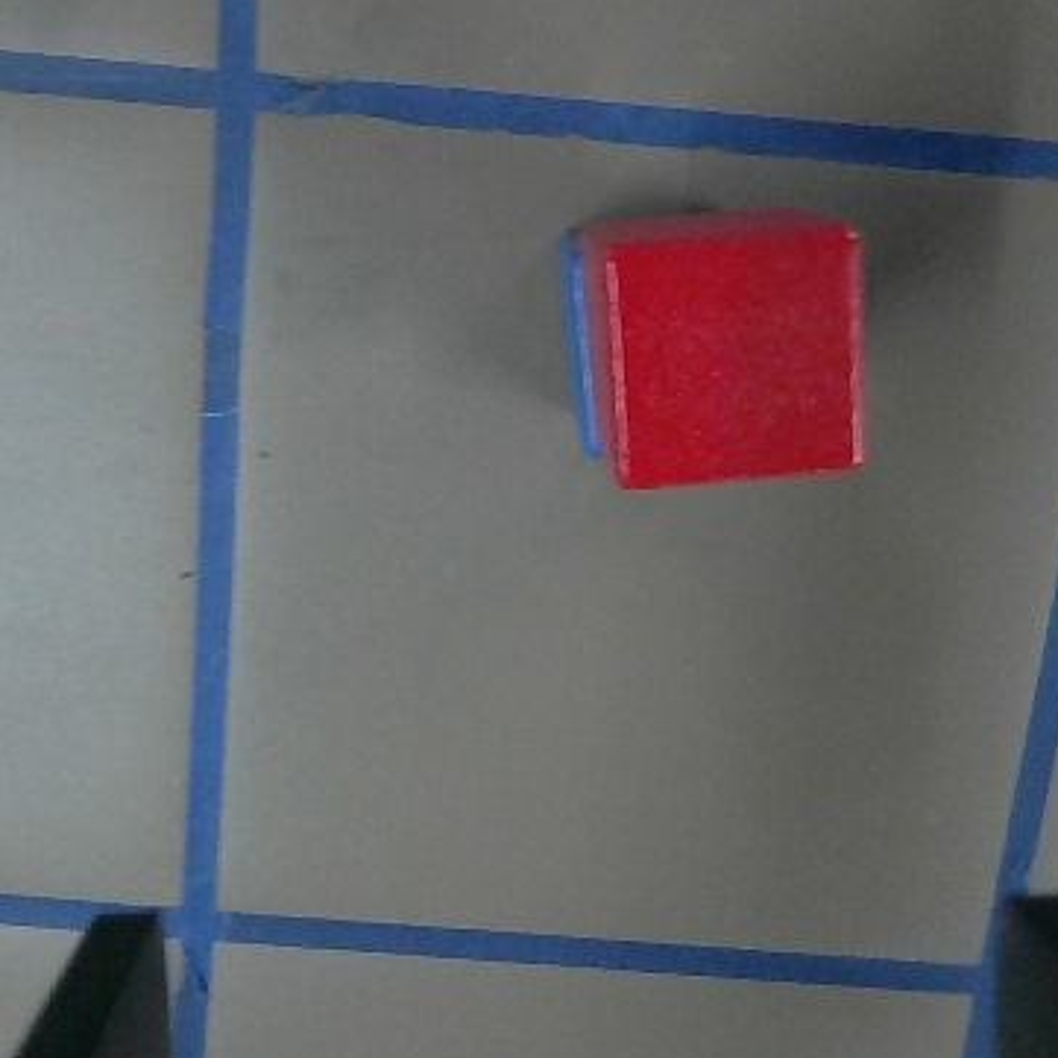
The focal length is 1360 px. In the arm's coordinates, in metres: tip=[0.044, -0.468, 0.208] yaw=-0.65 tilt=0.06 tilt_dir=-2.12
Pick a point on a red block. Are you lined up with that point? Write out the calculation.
Red block: at (722, 326)
Where the gripper would land: (512, 522)
Error right in the picture ≈ 0.043 m
Error up in the picture ≈ 0.059 m
Picture right, in the arm's axes = (cos(yaw), sin(yaw)) = (cos(-0.65), sin(-0.65)) = (0.796, -0.605)
Picture up, in the arm's axes = (-sin(yaw), cos(yaw)) = (0.605, 0.796)
Move = error right * picture right + error up * picture up = 0.043 * (0.796, -0.605) + 0.059 * (0.605, 0.796) = (0.070, 0.021) m
New position = tip + move = (0.044, -0.468) + (0.070, 0.021) = (0.114, -0.447) m
Length of the move = sqrt(0.070^2 + 0.021^2) = 0.073 m
Lined up (within 0.02 m)? 0.073 >= 0.02, so no
